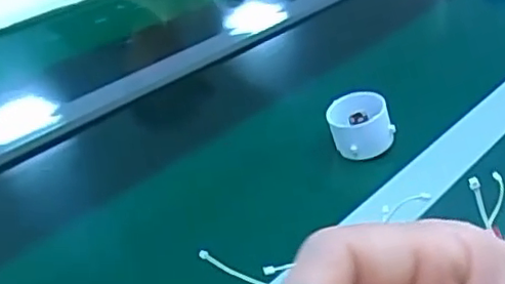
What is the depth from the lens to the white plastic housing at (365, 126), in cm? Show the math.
Edge pixels: (350, 92), (373, 159)
True size parallel to the image plane: about 5.9 cm
Size in the image = sqrt((373 - 350)^2 + (159 - 92)^2) = 71 px
Focal length: about 640 px
Distance from the camera = focal length * true size / size in the image = 640 * 5.9 / 71 = 53.2 cm
